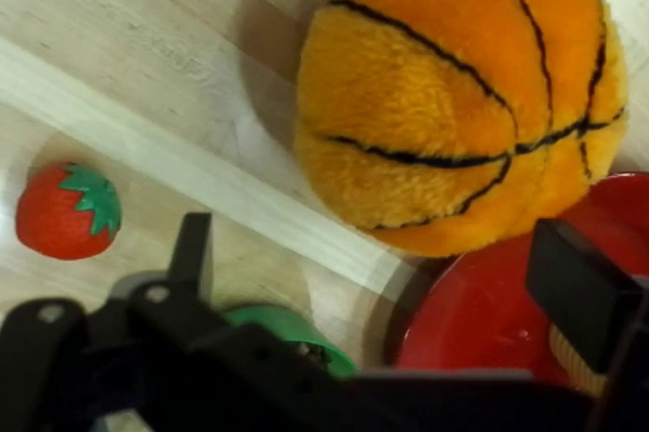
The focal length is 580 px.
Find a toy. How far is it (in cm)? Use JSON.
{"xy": [464, 94], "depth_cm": 20.0}
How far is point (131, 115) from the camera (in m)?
0.280
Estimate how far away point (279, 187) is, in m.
0.317
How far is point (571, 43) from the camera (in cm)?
20.6
